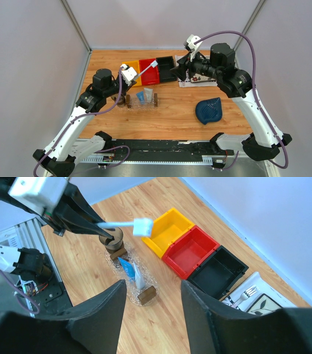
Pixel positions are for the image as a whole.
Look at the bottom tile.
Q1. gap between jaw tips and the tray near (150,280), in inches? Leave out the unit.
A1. 17.4

